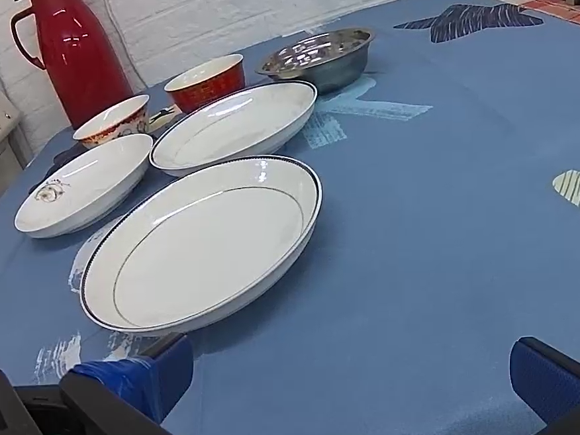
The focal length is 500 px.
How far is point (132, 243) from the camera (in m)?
0.35
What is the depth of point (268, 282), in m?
0.26
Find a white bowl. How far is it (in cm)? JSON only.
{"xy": [101, 177], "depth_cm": 51.8}
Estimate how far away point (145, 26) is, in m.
0.85
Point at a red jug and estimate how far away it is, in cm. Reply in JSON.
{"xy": [83, 66], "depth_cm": 76.0}
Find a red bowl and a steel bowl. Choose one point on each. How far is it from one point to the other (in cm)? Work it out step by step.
Red bowl: at (216, 78), depth: about 55.2 cm
Steel bowl: at (330, 66), depth: about 50.2 cm
Offset across the image: about 13.8 cm
Depth offset = 55.2 - 50.2 = 5.0 cm
Distance = sqrt(offset across the image^2 + depth offset^2) = sqrt(13.8^2 + 5.0^2) = 14.7 cm
